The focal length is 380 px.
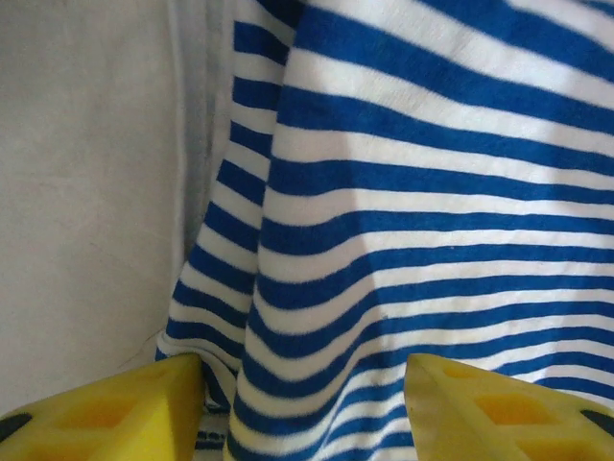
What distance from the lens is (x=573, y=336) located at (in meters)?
0.125

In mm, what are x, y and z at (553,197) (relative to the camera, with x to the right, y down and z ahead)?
(74, -10, 109)

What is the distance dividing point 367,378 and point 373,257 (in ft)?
0.115

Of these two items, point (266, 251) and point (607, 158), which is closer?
point (266, 251)

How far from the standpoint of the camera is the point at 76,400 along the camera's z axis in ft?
0.223

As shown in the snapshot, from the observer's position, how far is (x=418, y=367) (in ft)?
0.273

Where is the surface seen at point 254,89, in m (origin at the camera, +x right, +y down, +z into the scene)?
(-0.010, -0.030, 0.079)

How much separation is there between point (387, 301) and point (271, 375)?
38 millimetres

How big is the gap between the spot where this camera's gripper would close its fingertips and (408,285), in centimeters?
3.6

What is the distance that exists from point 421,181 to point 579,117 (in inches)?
2.01

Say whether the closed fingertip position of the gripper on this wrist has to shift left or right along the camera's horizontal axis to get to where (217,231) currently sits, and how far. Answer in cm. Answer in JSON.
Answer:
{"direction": "left", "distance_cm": 1.9}

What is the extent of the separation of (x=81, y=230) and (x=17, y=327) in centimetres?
2.7

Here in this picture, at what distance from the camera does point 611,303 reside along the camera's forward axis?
0.125m

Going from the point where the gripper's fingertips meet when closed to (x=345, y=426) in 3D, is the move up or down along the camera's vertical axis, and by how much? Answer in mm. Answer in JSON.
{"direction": "down", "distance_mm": 20}

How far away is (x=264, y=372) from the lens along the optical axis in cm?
7.8

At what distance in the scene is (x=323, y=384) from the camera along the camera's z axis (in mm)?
82

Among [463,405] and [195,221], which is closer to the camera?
[463,405]

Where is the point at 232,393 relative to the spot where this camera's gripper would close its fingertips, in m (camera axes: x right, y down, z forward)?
(-0.018, 0.005, 0.001)

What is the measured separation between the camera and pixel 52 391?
9.2 centimetres

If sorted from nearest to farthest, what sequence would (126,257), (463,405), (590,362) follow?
(463,405) < (126,257) < (590,362)

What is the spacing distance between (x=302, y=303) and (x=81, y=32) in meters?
0.074

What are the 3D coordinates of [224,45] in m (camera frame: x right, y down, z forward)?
(-0.018, -0.044, 0.088)

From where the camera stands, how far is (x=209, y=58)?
3.46 inches

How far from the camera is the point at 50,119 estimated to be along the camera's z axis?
0.263 ft

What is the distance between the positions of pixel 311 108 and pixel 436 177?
3.9 cm

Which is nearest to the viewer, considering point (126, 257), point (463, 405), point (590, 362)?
point (463, 405)

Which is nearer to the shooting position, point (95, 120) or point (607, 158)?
point (95, 120)
